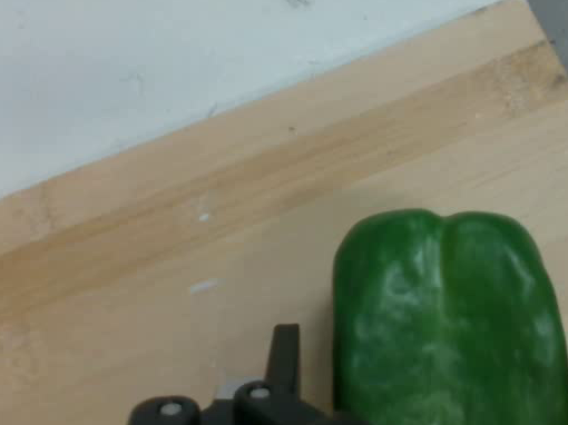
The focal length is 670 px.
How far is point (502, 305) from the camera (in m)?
0.172
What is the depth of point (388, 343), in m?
0.170
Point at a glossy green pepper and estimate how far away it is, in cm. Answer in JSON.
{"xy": [450, 357], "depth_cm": 16.8}
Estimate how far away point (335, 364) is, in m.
0.175
